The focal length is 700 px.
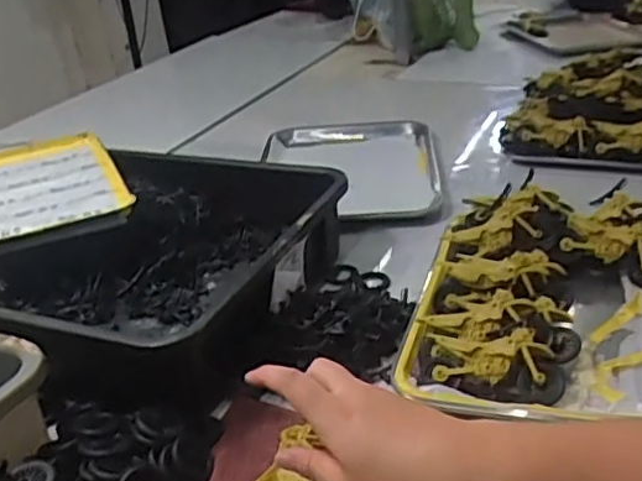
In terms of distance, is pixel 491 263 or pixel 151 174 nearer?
pixel 491 263

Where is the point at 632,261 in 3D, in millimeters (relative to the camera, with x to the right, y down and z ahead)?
(334, 22, 735)

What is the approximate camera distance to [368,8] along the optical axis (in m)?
1.842

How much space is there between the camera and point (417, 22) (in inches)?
63.85

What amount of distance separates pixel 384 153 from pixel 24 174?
545 mm

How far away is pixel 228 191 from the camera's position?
0.889 m

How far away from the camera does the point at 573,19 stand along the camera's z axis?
1.673 metres

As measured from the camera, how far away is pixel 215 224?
2.939 ft

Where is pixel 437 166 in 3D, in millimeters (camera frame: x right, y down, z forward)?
(173, -110, 1042)

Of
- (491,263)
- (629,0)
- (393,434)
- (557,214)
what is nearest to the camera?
(393,434)

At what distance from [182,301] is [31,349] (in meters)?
0.228

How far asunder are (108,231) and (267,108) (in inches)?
21.01

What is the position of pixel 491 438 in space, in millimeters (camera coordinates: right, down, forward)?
(96, 111, 387)

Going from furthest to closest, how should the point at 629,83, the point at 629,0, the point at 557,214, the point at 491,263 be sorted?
the point at 629,0 > the point at 629,83 > the point at 557,214 > the point at 491,263

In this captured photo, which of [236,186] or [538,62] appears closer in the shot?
[236,186]

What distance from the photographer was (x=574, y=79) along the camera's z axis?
3.364ft

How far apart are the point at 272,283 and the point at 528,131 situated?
540 millimetres

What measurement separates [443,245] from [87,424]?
405 millimetres

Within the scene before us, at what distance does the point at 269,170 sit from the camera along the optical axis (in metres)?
0.866

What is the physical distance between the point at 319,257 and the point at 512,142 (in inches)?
16.08

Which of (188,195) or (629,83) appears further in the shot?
(629,83)

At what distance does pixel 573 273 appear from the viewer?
0.740m

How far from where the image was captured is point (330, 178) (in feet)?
2.685
